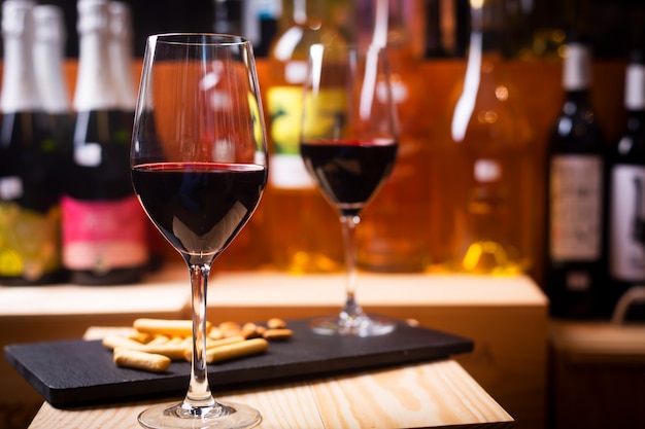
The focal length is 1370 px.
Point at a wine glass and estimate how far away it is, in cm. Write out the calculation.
Position in the image: (349, 153)
Opposite edges: (347, 46), (353, 334)
Size in pixels = √((353 − 347)² + (334 − 46)²) = 288 px
Actual size ≈ 22.7 cm
Distance from the camera = focal length × actual size / size in pixels = 1370 × 22.7 / 288 = 108.0 cm
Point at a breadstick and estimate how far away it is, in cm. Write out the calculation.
Position in the image: (167, 326)
Opposite edges: (133, 325), (209, 328)
Size in pixels = √((209 − 133)² + (328 − 325)²) = 76 px
Actual size ≈ 5.5 cm
Distance from the camera = focal length × actual size / size in pixels = 1370 × 5.5 / 76 = 99.1 cm
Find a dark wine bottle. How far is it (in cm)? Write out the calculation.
Position in the image: (575, 195)
Opposite edges: (573, 317), (577, 41)
Size in pixels = √((577 − 573)² + (317 − 41)²) = 276 px
Actual size ≈ 29.2 cm
Distance from the camera = focal length × actual size / size in pixels = 1370 × 29.2 / 276 = 144.9 cm
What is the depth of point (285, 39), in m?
1.468
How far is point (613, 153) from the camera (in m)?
1.459
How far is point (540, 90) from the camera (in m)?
1.538
